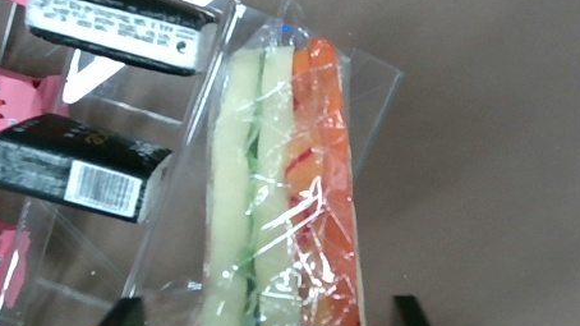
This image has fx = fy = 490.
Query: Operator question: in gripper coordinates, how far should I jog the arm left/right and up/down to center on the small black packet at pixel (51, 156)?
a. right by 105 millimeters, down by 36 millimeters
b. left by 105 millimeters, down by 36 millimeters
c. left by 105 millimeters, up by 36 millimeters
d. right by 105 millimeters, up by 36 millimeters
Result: c
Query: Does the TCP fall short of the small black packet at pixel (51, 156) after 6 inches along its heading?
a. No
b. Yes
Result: a
